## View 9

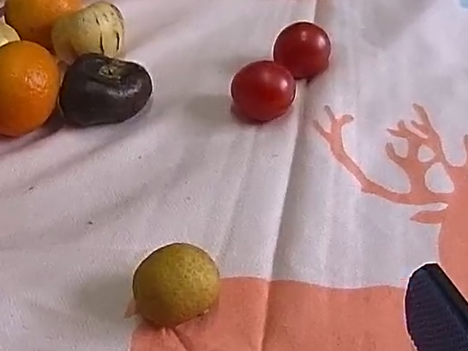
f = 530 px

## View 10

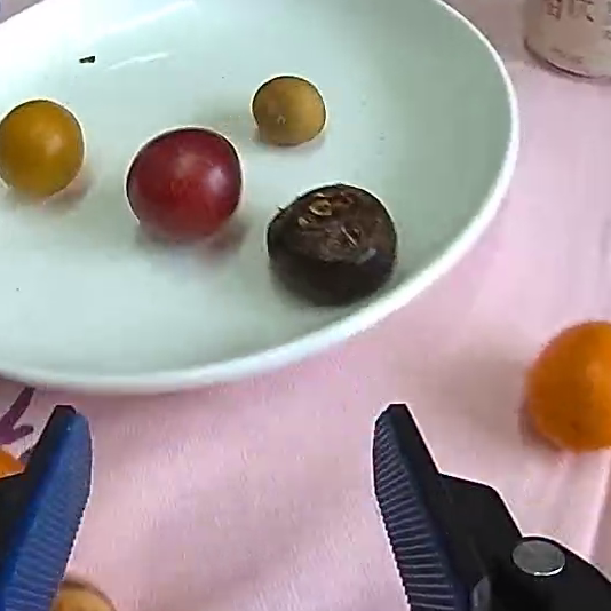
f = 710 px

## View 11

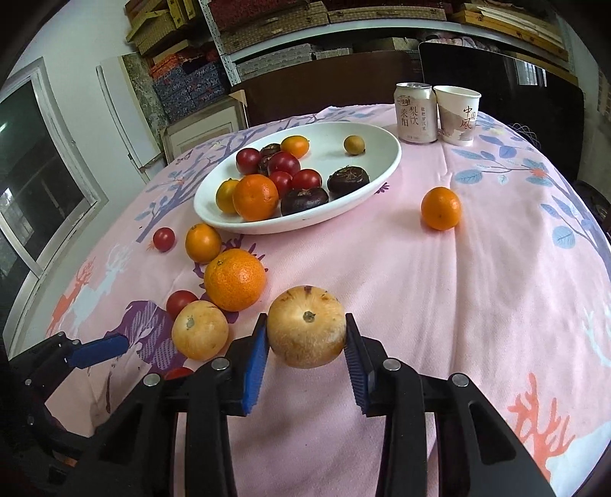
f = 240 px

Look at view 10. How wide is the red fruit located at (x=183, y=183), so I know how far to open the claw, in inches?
1.5
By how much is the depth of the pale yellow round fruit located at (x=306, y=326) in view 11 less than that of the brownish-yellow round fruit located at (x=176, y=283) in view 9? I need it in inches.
2.4
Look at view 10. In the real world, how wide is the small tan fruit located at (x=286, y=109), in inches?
1.2
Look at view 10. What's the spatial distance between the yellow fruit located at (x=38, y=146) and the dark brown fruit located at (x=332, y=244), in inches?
4.8
